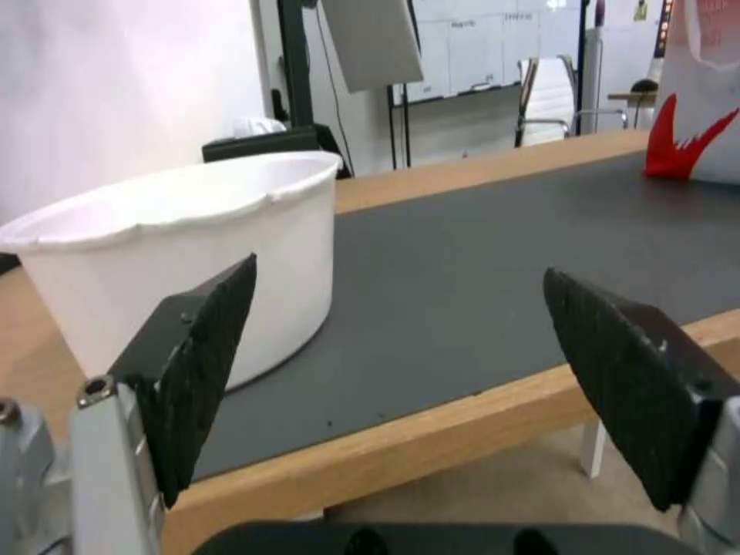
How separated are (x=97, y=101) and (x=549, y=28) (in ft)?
10.981

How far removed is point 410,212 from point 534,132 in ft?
7.243

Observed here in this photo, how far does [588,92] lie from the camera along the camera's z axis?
128.38 inches

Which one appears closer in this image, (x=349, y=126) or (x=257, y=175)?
(x=257, y=175)

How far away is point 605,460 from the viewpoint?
118.2 centimetres

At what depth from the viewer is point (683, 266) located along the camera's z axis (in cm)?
32.2

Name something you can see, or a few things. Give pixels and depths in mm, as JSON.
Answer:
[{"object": "bowl", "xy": [176, 254], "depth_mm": 206}]

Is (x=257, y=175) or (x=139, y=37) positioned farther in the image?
(x=139, y=37)

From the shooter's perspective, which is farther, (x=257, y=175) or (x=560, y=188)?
(x=560, y=188)

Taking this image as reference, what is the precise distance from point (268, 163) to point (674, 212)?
450mm

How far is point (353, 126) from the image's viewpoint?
2944 mm

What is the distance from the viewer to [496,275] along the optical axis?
1.148 feet

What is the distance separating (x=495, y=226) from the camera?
1.483 feet

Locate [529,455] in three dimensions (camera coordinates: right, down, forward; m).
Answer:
(0.531, 0.438, 1.233)

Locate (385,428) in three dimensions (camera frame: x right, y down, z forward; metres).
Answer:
(0.010, 0.065, 0.219)

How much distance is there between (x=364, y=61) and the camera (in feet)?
6.276

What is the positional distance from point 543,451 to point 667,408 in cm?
133.2

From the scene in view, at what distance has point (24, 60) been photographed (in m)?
0.672
